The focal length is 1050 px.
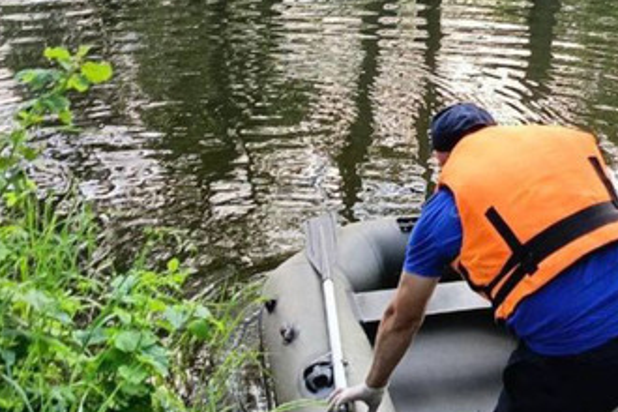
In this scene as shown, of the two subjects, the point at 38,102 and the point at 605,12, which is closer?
the point at 38,102

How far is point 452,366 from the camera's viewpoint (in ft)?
12.2

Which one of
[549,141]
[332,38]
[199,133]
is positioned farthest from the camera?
[332,38]

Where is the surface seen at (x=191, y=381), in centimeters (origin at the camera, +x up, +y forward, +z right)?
(-66, 399, -44)

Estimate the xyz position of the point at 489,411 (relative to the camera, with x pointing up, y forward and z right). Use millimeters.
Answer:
(-703, 3557, 619)

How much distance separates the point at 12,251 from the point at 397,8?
5.98m

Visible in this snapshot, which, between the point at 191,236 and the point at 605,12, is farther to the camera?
the point at 605,12

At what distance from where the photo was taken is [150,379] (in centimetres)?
291

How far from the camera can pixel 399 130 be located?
640cm

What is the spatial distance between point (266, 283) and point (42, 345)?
1542mm

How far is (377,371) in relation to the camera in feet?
9.49

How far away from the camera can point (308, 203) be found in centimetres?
554

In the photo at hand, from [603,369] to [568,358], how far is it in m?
0.09

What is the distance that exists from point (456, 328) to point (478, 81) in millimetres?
3484

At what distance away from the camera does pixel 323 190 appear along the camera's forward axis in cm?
568

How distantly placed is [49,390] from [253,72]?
4912 mm

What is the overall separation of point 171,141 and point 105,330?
3.61 metres

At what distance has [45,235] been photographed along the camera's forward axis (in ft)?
10.9

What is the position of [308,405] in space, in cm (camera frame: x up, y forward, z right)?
(-62, 325, 0)

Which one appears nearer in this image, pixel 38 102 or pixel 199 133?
pixel 38 102

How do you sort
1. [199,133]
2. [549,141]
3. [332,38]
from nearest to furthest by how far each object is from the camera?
1. [549,141]
2. [199,133]
3. [332,38]

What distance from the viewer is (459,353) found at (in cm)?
378

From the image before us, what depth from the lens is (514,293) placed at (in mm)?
2532
